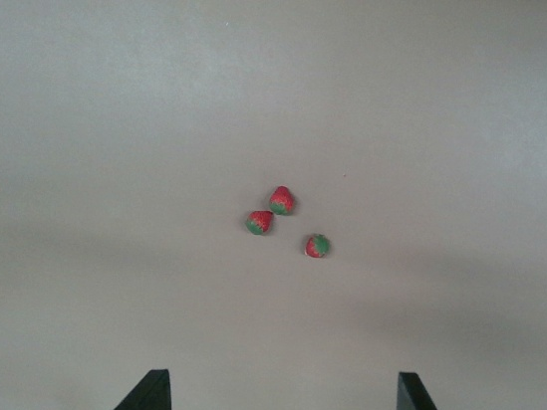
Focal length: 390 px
[INFO] end effector tip to the strawberry near x=258, y=221 distance: 14.7 in
